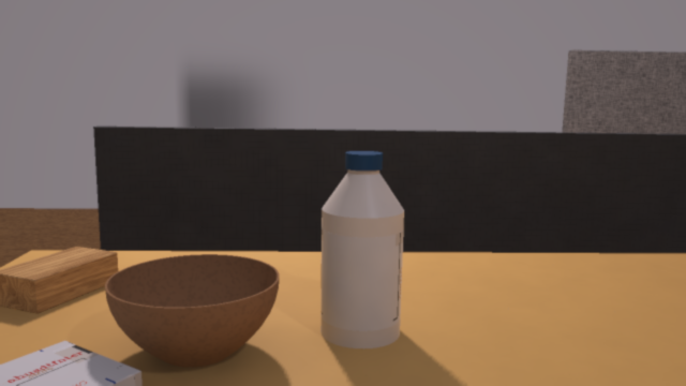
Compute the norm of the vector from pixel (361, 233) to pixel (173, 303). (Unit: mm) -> 175
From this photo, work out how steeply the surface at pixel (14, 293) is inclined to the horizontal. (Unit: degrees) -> 90
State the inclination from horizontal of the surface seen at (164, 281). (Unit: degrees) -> 70
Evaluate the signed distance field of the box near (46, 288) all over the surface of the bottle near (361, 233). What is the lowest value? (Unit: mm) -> 247
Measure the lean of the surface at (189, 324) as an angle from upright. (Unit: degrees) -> 12
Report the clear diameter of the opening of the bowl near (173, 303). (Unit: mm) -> 125
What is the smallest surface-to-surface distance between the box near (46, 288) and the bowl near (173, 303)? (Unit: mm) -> 115
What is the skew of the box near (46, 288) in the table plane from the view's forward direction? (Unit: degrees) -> 22
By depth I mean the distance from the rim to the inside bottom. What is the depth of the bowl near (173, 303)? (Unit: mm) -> 58
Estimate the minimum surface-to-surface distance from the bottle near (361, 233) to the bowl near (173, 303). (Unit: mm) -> 38
